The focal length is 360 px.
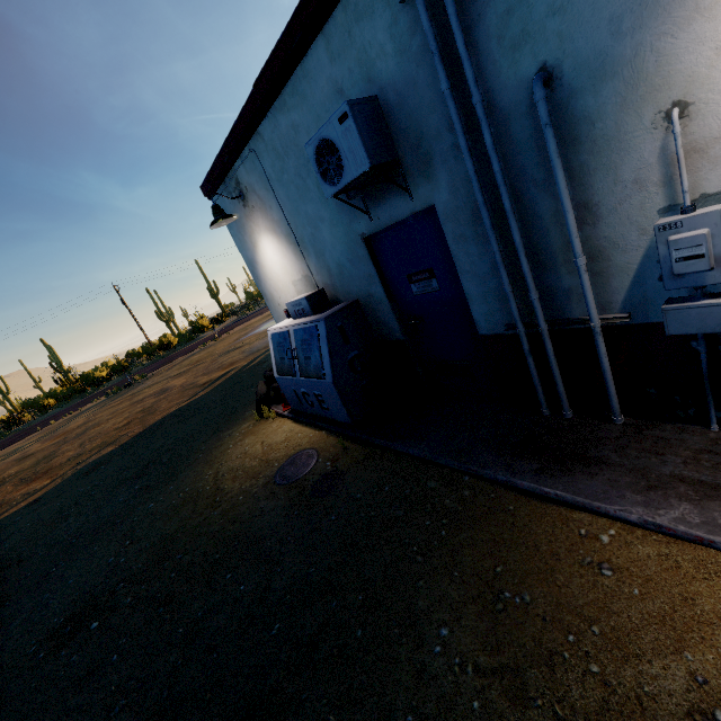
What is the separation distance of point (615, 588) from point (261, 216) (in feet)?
19.6

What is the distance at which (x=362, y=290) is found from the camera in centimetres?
480

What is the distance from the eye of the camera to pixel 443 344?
169 inches

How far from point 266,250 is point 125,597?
16.9 feet

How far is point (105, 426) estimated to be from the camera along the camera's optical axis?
15.1m

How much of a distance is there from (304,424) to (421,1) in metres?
5.14

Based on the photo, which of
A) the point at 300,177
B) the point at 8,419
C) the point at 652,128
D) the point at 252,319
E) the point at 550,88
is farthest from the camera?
the point at 8,419

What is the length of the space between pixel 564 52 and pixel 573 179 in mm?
724

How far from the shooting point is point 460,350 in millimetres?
4145

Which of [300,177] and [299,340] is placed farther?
[299,340]

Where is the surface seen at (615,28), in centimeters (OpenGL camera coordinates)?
(140, 182, -198)

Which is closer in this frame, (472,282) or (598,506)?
(598,506)

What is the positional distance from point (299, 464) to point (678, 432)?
3.99m

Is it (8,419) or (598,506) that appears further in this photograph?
(8,419)

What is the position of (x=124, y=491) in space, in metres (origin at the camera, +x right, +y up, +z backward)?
(-4.78, -2.66, -7.30)

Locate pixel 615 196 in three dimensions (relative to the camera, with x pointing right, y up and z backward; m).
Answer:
(1.66, 1.07, -2.35)

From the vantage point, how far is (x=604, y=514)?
93.0 inches

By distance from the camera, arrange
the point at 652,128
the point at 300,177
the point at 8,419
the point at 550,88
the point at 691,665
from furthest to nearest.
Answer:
the point at 8,419
the point at 300,177
the point at 550,88
the point at 652,128
the point at 691,665

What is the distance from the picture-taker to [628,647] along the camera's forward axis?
1762 mm

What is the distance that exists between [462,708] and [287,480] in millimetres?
3187

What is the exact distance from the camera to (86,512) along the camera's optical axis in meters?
7.16

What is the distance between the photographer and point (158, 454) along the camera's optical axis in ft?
27.8

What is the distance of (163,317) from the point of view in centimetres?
6475
